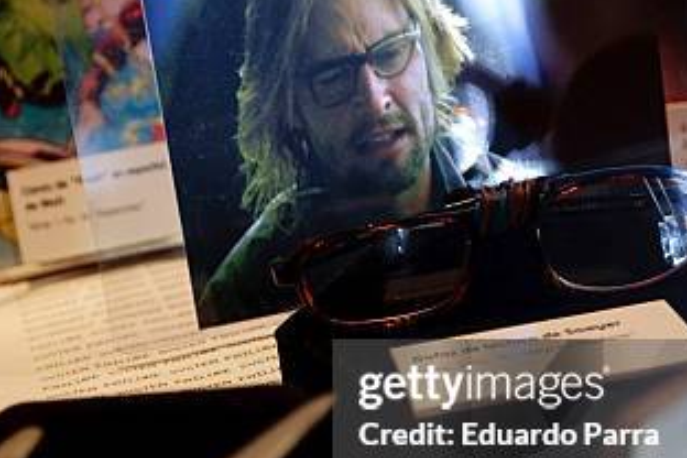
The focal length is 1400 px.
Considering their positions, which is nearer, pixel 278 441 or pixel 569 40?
pixel 278 441

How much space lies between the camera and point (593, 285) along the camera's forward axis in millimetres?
486

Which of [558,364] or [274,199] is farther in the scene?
[274,199]

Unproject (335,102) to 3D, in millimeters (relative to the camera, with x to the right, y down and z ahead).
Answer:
(-3, -48, 532)

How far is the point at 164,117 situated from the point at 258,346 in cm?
10

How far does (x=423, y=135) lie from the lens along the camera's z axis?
0.54 metres

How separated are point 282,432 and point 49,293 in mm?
434

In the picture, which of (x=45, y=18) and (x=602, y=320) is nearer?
(x=602, y=320)

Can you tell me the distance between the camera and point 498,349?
1.50ft

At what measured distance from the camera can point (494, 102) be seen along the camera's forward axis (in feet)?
1.78

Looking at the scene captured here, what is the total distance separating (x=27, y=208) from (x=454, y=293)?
13.3 inches

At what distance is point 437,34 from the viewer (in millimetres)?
537

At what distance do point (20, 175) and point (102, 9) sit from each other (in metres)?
0.17

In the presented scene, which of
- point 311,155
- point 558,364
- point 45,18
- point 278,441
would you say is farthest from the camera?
point 45,18

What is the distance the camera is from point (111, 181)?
2.22 feet

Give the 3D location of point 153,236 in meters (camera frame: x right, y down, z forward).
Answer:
(-0.09, 0.00, 0.67)

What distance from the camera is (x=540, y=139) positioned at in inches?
21.8

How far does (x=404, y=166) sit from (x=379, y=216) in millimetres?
22

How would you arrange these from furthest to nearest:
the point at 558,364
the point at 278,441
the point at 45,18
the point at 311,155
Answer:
the point at 45,18 > the point at 311,155 > the point at 558,364 > the point at 278,441

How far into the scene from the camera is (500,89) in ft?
1.78

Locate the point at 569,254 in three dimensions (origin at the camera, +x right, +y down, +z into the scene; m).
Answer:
(0.08, 0.01, 0.50)

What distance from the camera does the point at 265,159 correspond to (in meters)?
0.54

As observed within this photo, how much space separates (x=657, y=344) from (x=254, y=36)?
19 centimetres
